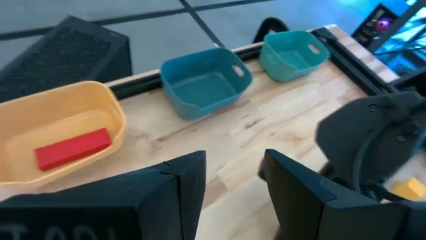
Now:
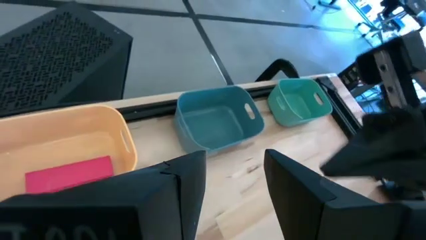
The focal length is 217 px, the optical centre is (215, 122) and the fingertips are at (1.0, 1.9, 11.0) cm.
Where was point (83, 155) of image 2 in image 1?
[83, 130]
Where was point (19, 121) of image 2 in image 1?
[19, 103]
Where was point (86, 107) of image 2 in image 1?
[76, 84]
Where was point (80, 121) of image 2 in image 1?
[74, 99]
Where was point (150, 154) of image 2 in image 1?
[145, 123]
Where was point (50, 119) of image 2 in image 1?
[46, 99]
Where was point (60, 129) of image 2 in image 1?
[58, 110]
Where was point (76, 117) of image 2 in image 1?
[70, 96]
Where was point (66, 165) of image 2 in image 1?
[69, 139]
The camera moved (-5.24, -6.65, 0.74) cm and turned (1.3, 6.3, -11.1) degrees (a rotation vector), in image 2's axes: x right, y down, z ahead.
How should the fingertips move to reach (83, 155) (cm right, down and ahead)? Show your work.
Match in image 1: (83, 130)
Lens distortion: small
Without the rotation = (83, 130) rotated by (-1.3, -6.3, 11.1) degrees = (49, 106)
Shift in y = 106 - 155 = -49 px
Pixels from centre = 106 - 122 = -16 px
Depth = (focal length · move down - pixels from centre · move ahead) / shift = (217 · (-6.65) - (-16) · 0.74) / (-49) = (-1443.05 - (-11.84)) / (-49) = -1431.21 / (-49) = 29.2 cm
Right of the camera ≈ -18.0 cm
Down from the camera ≈ 4.5 cm
From the fingertips = (right, down, depth) - fingertips = (-18.0, 4.5, 29.2) - (1.0, 1.9, 11.0) = (-19.0, 2.6, 18.2) cm
Would closing now pinch that exact spot? no
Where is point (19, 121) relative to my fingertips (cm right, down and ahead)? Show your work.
Match in image 1: (19, 103)
Lens distortion: small
Without the rotation = (19, 103) rotated by (-1.3, -6.3, 11.1) degrees = (-20, 62)
Shift in y = 62 - 121 = -59 px
Pixels from centre = 62 - 122 = -60 px
Depth = (focal length · move down - pixels from centre · move ahead) / shift = (217 · (-6.65) - (-60) · 0.74) / (-59) = (-1443.05 - (-44.4)) / (-59) = -1398.65 / (-59) = 23.7 cm
Right of the camera ≈ -21.7 cm
Down from the camera ≈ -0.1 cm
From the fingertips = (right, down, depth) - fingertips = (-21.7, -0.1, 23.7) - (1.0, 1.9, 11.0) = (-22.7, -2.0, 12.7) cm
Would closing now pinch that exact spot? no
